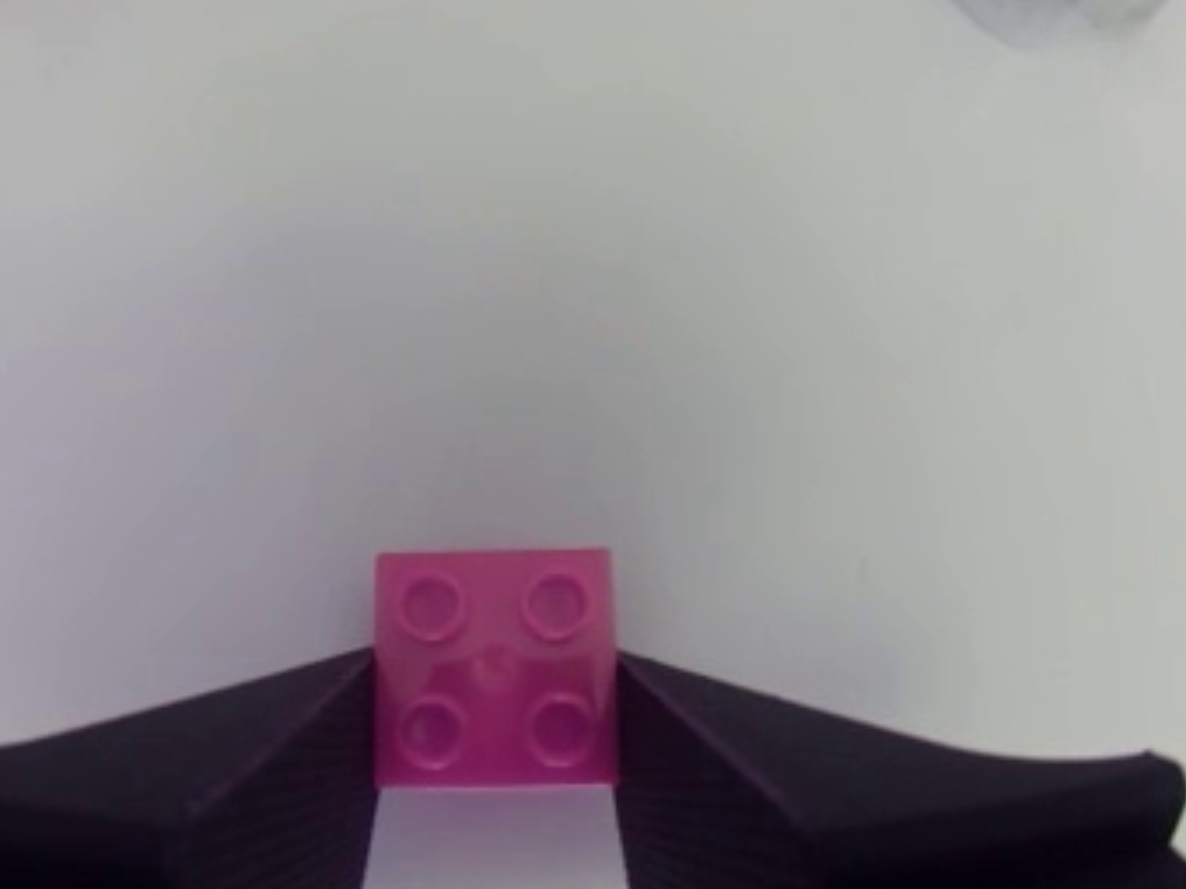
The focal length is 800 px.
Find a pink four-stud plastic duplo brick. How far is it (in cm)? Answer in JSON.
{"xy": [495, 621], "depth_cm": 10.3}
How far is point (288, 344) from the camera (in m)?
0.139
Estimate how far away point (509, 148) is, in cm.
15.1
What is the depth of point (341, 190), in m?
0.149
